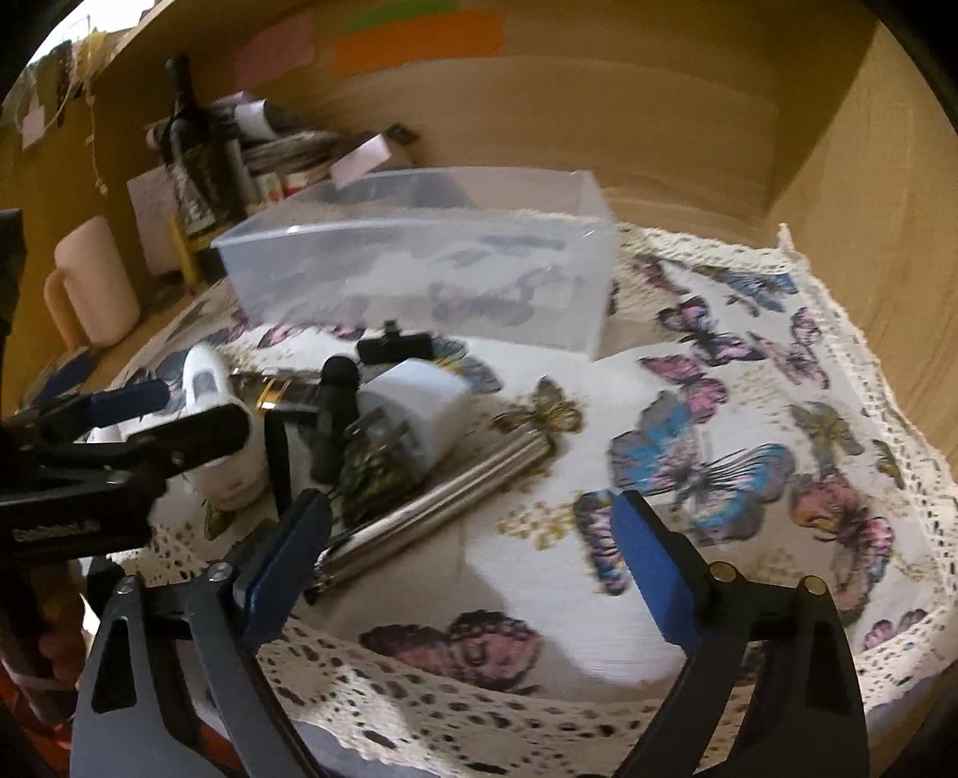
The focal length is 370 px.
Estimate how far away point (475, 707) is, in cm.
8.0
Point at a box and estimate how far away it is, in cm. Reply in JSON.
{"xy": [484, 252], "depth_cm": 17.4}
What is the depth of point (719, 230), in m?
0.334
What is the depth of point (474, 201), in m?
0.317
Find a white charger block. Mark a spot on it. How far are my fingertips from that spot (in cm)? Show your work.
Where the fingertips would meet: at (472, 498), depth ≈ 12.9 cm
White charger block: at (420, 392), depth ≈ 13.3 cm
Ahead = object depth − fingertip depth = 13.3 − 12.9 = 0.4 cm
Right of the fingertips ≈ -1.9 cm
Down from the fingertips ≈ -3.8 cm
Distance = √(ahead² + right² + down²) = √(0.4² + (-1.9)² + (-3.8)²) = 4.3 cm
